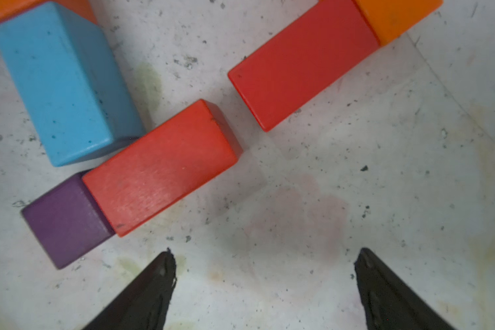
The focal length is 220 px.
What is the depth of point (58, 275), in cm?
12.4
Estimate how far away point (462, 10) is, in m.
0.12
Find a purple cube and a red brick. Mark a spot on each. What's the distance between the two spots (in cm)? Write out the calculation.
Purple cube: pixel (67, 218), depth: about 9.5 cm
Red brick: pixel (163, 166), depth: about 9.3 cm
Gap in the image plane: about 4.7 cm
Depth gap = 9.5 - 9.3 = 0.2 cm
Distance = sqrt(gap in the image plane^2 + depth gap^2) = sqrt(4.7^2 + 0.2^2) = 4.7 cm
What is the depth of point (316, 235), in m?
0.12
